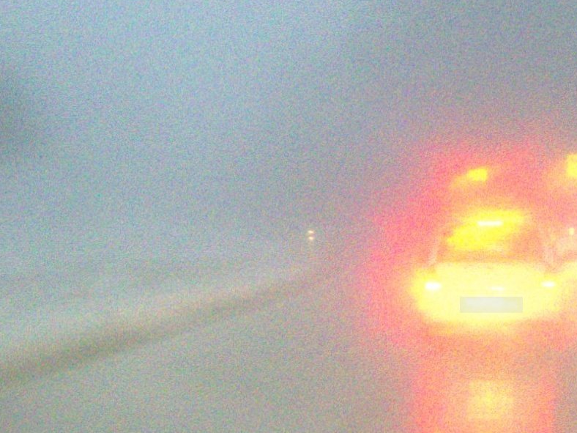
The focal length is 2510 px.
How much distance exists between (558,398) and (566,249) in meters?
1.58

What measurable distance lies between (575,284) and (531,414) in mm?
1439

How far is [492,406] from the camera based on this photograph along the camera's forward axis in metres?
26.4

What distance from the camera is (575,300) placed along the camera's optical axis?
26.4m

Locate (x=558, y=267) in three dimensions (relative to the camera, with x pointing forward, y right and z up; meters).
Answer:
(26.43, 2.84, -0.53)

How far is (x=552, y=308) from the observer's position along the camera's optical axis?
2644 centimetres

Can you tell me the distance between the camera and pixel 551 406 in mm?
26465

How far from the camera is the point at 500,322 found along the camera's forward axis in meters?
26.5

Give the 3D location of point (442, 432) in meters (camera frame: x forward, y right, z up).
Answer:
(26.52, 1.63, -2.27)

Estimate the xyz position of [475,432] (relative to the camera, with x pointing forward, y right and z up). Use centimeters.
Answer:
(2646, 197, -227)

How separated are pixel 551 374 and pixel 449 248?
1699 mm

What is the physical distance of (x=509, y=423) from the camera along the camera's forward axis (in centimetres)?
2641

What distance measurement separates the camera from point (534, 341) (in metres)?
26.3

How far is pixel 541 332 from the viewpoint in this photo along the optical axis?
86.2 feet

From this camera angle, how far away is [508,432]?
26431mm
